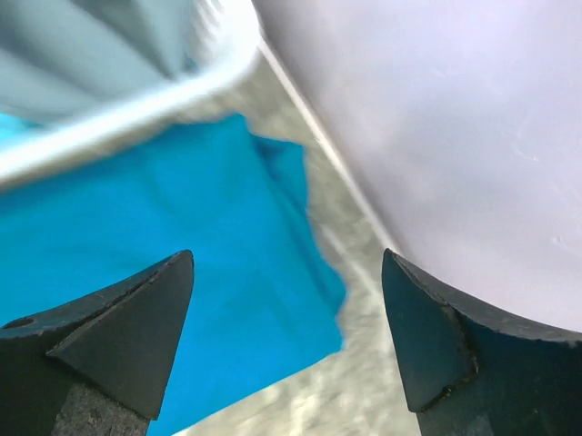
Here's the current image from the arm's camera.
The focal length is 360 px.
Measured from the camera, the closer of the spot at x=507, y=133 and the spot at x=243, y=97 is the spot at x=507, y=133.
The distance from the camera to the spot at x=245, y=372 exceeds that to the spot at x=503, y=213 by 0.048 m.
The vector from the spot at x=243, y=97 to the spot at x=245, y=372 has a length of 0.224 m.
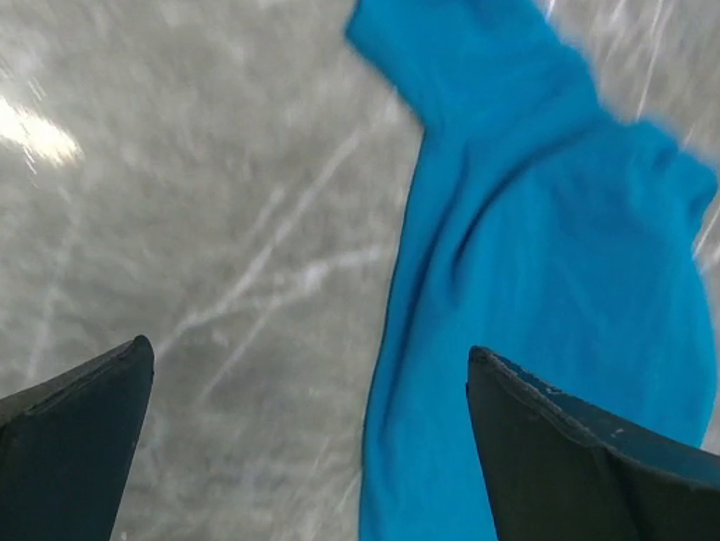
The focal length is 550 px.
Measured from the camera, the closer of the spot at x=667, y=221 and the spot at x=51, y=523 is the spot at x=51, y=523.
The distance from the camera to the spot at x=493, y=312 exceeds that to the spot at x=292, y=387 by 0.047 m.
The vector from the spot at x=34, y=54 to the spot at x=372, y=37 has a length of 0.153 m.
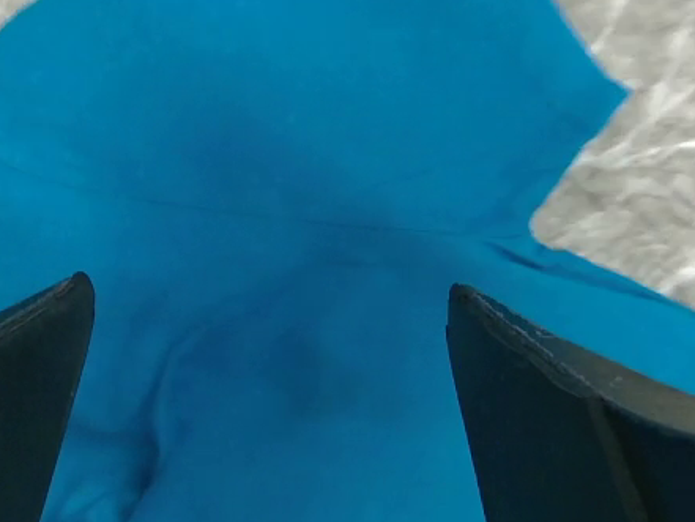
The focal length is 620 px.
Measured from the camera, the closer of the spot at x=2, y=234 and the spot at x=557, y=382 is the spot at x=557, y=382.
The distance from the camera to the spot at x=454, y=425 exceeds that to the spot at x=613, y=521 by 0.190 m.
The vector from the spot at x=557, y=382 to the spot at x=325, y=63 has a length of 0.156 m.
